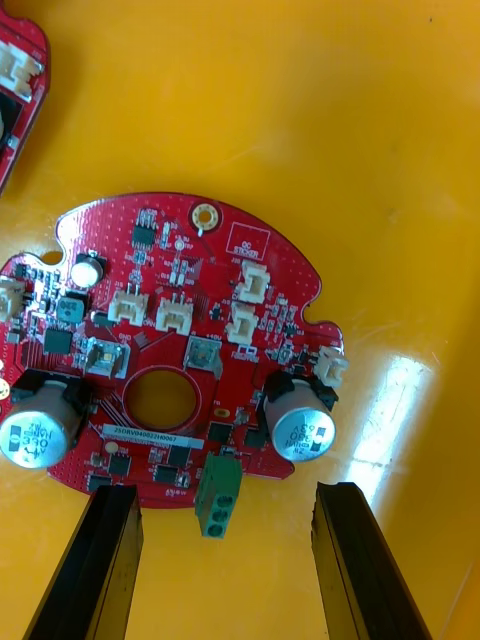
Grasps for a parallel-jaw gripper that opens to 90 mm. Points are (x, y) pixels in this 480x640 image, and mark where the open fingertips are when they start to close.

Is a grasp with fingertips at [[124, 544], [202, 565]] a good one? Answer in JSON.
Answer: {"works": false, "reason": "misses"}

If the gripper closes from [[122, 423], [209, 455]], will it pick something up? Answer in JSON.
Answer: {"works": false, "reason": "finger_hits_object"}

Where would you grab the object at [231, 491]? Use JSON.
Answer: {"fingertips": [[163, 475], [264, 496]]}

